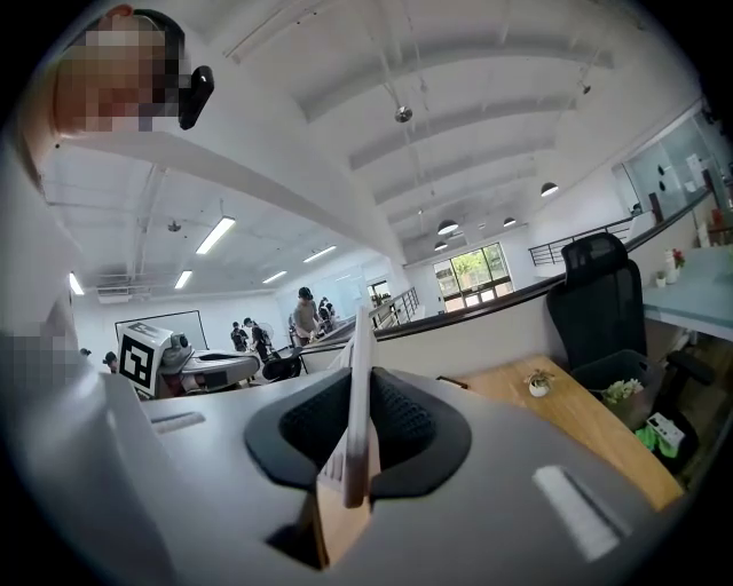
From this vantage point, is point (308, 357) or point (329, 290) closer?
point (308, 357)

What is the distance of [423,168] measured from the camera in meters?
3.554

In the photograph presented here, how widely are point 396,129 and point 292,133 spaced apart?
196.1cm

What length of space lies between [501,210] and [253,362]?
8173 mm

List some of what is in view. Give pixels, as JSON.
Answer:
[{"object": "calculator", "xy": [357, 390]}]

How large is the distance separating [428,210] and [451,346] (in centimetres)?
546.0

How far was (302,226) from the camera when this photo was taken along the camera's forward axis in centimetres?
456.0

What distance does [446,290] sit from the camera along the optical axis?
6.219 meters

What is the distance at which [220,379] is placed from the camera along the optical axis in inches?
6.55

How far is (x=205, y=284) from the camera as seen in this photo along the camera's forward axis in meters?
4.643

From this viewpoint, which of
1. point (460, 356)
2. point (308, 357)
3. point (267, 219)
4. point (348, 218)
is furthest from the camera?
point (267, 219)

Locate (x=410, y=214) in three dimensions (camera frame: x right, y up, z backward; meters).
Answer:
(1.440, 2.379, -5.225)

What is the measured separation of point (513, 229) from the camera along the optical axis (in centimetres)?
536.1

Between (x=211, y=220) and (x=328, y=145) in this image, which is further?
(x=211, y=220)

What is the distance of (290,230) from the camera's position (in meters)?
4.563

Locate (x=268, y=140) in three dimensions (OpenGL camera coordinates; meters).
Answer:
(-0.786, 1.205, -1.038)

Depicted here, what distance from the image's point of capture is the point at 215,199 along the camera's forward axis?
2.333 metres

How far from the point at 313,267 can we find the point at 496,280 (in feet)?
22.960
